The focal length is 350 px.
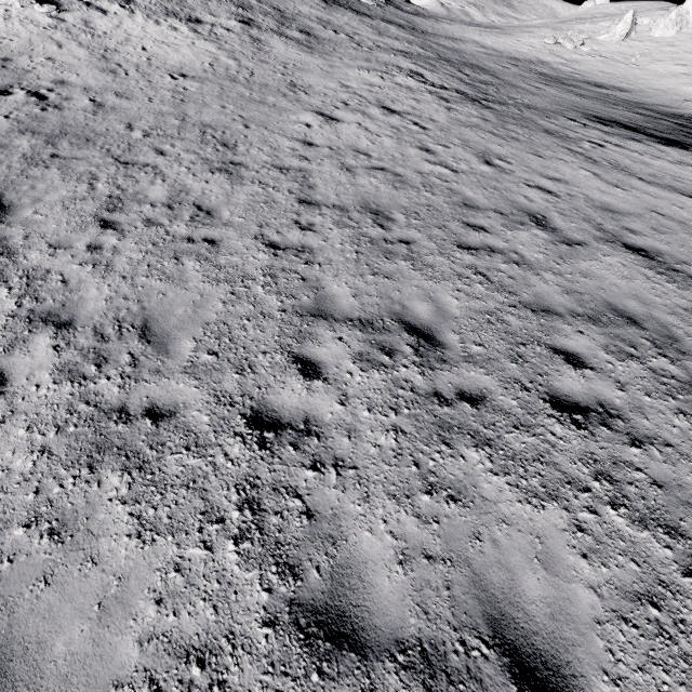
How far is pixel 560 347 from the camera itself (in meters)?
5.61

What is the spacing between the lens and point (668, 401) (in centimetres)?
498

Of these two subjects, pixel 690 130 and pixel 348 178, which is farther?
pixel 690 130

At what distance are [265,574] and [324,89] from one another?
18693 mm

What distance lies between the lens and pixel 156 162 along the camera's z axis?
9.58 metres

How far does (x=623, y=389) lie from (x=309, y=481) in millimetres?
4720

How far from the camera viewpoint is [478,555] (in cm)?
348

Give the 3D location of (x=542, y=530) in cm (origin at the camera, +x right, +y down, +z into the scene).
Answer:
(209, 196, 368)

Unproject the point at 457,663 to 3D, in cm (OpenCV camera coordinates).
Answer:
(94, 267, 291)

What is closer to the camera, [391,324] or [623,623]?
[623,623]

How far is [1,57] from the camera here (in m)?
14.2

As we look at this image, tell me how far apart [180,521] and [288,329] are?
2966mm

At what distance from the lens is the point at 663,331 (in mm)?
6062

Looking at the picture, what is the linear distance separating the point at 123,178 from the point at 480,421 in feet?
32.8

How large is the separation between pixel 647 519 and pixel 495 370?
233 cm

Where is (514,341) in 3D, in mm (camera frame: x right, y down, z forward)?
(2745, -79, 5648)

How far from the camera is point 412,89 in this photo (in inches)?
690

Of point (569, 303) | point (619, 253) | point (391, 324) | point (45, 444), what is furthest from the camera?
point (619, 253)

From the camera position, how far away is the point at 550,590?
330 centimetres

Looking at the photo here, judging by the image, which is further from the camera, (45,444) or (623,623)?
(45,444)

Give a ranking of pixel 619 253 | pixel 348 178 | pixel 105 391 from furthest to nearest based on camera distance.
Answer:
pixel 348 178
pixel 619 253
pixel 105 391

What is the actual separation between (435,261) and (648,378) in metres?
4.02

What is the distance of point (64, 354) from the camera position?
4.91 meters
